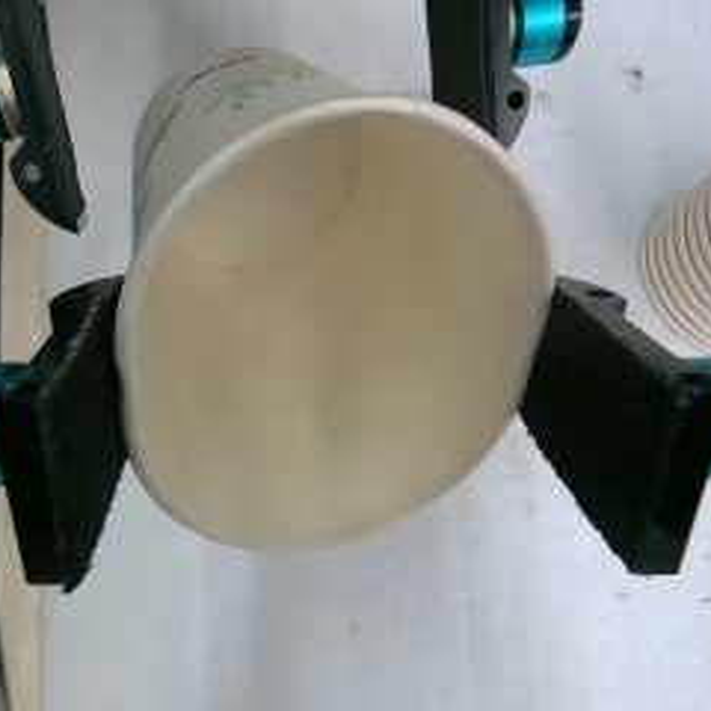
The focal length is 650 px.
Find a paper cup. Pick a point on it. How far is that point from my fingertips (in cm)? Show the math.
Where the fingertips would meet: pixel (328, 392), depth ≈ 11.2 cm
Paper cup: pixel (333, 312), depth ≈ 13.8 cm
Forward = object depth - fingertip depth = 13.8 - 11.2 = 2.6 cm
Right of the fingertips ≈ 0.3 cm
Down from the fingertips ≈ -1.6 cm
Total distance = √(forward² + right² + down²) = √(2.6² + 0.3² + (-1.6)²) = 3.1 cm
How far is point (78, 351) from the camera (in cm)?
7.9
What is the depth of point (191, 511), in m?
0.093
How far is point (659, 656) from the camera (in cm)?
21.6
